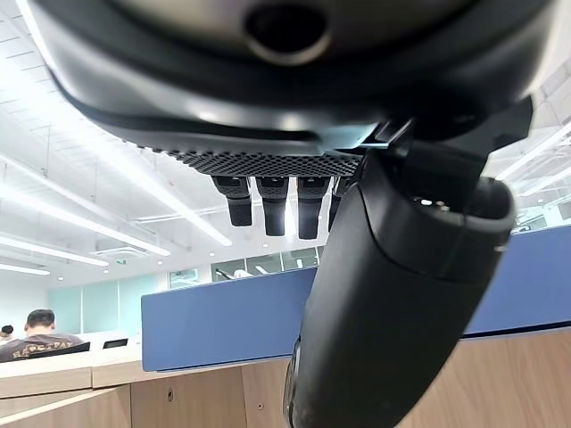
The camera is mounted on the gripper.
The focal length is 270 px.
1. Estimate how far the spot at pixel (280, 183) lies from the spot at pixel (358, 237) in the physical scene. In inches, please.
roughly 3.3in
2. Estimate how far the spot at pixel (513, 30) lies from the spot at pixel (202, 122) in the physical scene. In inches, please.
roughly 2.2in
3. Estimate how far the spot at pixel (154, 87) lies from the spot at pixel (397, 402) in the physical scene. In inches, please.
roughly 3.6in
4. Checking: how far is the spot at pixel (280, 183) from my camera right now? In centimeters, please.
roughly 13.7cm
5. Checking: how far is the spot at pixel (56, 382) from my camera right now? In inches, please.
roughly 8.4in
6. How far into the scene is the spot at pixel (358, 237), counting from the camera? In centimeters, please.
roughly 6.1cm
